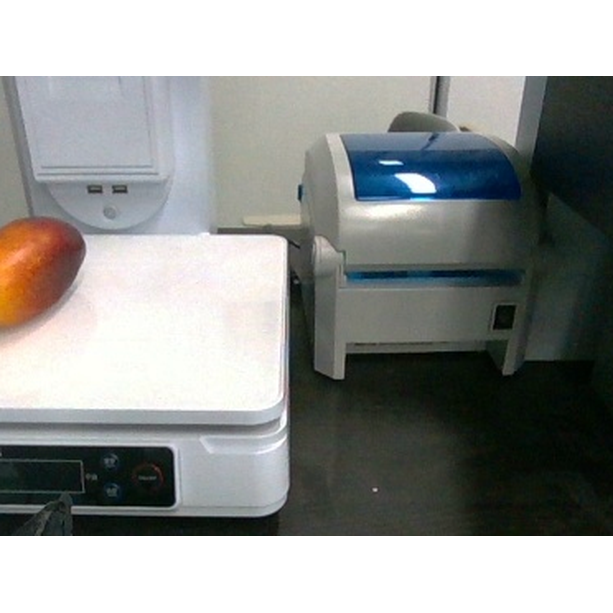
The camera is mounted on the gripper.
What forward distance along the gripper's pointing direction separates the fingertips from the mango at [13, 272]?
312 mm
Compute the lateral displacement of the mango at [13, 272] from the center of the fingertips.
left: 178 mm
